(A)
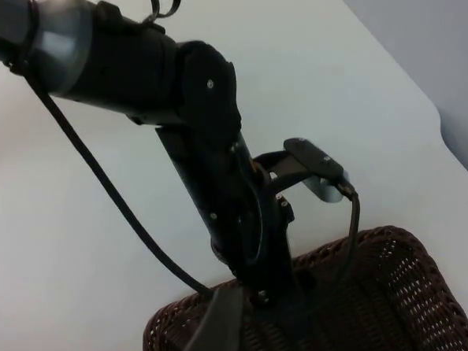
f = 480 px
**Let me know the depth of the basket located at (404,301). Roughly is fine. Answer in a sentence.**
The basket located at (404,301) sits about 52 cm away.

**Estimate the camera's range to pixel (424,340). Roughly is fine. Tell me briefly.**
50 cm from the camera.

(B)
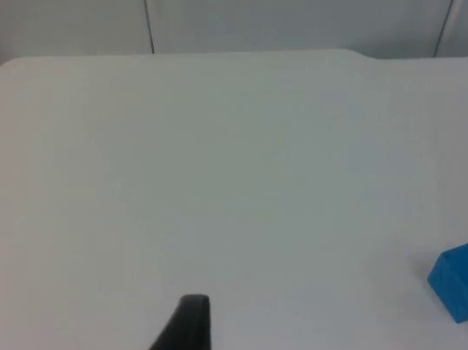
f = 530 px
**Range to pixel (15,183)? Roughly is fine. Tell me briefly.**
59 cm, roughly.

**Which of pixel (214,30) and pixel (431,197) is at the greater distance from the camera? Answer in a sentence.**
It would be pixel (214,30).

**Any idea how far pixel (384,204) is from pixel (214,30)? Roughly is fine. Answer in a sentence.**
I'd say 33 cm.

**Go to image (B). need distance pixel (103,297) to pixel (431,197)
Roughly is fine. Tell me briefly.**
Approximately 36 cm.

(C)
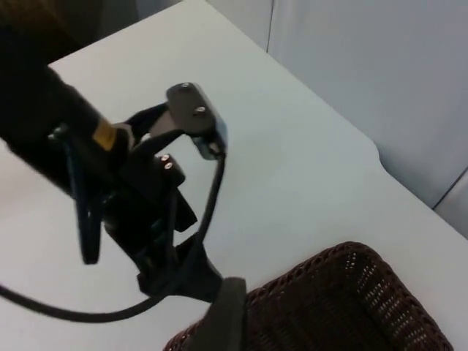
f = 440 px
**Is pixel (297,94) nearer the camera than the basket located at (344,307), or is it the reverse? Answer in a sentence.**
The basket located at (344,307) is closer to the camera.

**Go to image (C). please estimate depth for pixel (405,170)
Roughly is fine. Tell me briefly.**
Around 72 cm.

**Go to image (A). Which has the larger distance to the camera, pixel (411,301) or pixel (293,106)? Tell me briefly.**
Pixel (293,106), by depth.

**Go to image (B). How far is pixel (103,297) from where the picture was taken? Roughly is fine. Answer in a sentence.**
I'd estimate 50 cm.

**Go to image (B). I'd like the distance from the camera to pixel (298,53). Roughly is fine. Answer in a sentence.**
Its depth is about 75 cm.

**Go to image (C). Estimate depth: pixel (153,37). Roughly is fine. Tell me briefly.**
Approximately 85 cm.

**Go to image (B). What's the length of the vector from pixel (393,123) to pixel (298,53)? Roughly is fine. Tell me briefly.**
Best guess: 18 cm.

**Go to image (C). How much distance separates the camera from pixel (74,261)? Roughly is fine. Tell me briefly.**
About 61 cm.

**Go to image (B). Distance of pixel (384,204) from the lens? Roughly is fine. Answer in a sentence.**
That's 57 cm.

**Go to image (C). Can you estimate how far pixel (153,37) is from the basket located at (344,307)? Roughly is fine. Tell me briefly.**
Close to 59 cm.

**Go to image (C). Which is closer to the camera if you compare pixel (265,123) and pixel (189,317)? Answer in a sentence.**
Pixel (189,317) is closest.

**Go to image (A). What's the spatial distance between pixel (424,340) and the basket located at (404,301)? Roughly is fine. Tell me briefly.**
Close to 4 cm.

